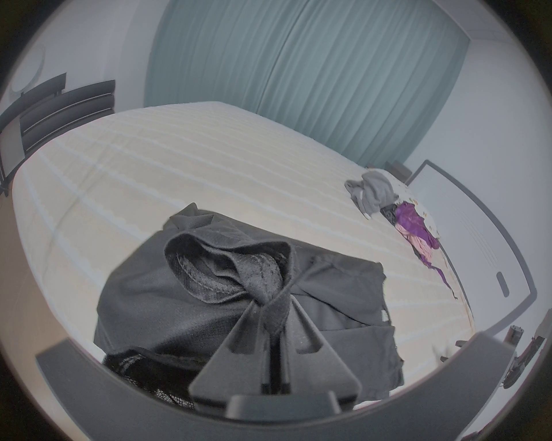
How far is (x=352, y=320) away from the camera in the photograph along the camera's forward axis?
6.56 inches

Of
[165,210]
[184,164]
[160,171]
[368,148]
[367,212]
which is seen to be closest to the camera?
[165,210]

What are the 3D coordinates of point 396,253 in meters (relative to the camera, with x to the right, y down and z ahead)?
(0.370, 0.102, 0.375)

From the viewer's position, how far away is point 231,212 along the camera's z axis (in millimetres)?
245

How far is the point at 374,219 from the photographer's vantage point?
1.550 ft

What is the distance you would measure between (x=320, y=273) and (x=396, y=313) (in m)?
0.22

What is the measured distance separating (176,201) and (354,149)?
66.73 inches

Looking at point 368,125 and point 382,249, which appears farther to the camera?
point 368,125

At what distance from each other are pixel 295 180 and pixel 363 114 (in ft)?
4.62

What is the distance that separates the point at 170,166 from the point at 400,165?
6.517ft

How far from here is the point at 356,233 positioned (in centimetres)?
35.4

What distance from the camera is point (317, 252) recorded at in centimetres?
23.1

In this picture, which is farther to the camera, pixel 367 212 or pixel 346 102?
pixel 346 102

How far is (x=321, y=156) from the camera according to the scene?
763 millimetres

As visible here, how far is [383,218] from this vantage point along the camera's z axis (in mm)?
525

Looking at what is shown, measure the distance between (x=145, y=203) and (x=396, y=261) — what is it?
1.940 ft

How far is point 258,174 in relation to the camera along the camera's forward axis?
36.1 centimetres

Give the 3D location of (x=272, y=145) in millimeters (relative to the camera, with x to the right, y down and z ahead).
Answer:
(-10, -313, 576)

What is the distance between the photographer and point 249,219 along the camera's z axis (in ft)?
0.82

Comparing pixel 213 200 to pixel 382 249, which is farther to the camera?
pixel 382 249

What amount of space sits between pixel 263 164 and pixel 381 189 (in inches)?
16.50

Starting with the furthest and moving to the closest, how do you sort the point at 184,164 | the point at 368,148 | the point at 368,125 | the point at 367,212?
1. the point at 368,148
2. the point at 368,125
3. the point at 367,212
4. the point at 184,164

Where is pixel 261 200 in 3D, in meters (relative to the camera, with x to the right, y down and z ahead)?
(-0.028, -0.041, 0.297)
